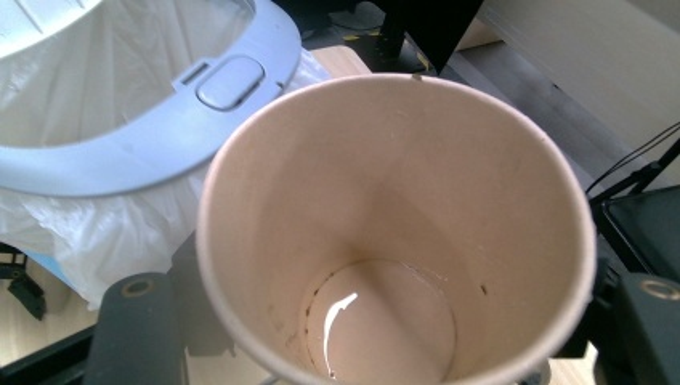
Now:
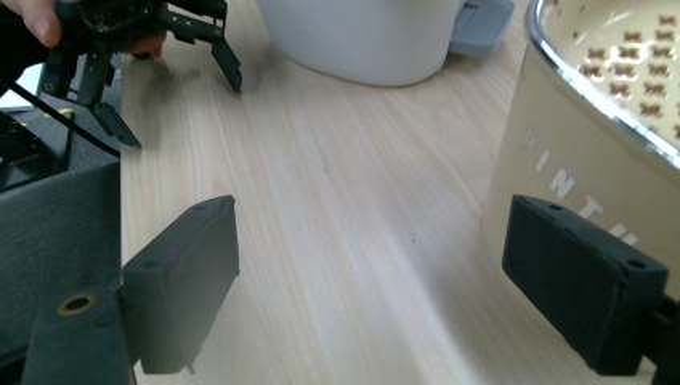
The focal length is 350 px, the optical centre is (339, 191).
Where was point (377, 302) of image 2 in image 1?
out of view
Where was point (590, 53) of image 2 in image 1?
out of view
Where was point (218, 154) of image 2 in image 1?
out of view
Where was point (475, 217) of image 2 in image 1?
out of view
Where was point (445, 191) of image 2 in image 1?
out of view
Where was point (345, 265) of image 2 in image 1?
out of view
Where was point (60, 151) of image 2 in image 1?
out of view
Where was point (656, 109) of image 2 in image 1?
out of view
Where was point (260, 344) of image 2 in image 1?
out of view
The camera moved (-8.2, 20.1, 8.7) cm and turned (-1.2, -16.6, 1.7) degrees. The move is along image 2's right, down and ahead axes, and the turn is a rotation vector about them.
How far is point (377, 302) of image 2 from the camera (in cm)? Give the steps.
In image 1: out of view, so can't triangulate
Estimated depth ≈ 19.7 cm
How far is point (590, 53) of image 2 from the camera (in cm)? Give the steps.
In image 1: out of view, so can't triangulate
Estimated depth ≈ 14.0 cm
